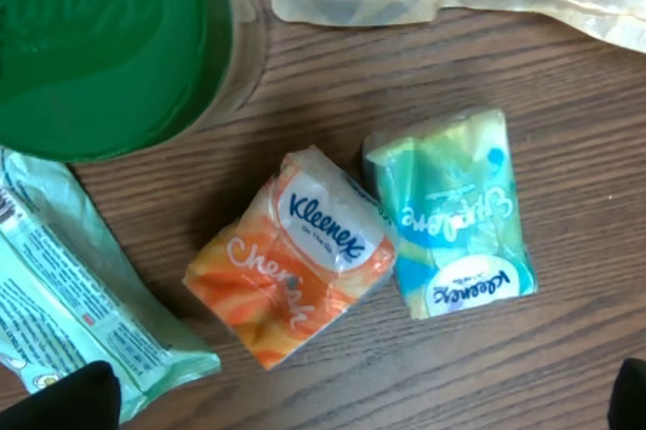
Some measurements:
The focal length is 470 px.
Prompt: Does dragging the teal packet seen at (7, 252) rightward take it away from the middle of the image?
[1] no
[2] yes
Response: [1]

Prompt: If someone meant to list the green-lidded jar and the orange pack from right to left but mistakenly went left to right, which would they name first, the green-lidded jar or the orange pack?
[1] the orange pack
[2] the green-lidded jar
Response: [2]

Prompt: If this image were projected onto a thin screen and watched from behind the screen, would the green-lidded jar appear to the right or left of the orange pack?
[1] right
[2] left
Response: [1]

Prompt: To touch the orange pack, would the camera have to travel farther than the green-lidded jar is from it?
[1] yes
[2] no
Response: [1]

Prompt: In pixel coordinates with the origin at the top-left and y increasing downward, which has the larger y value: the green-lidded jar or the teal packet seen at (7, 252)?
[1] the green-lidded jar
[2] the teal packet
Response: [2]

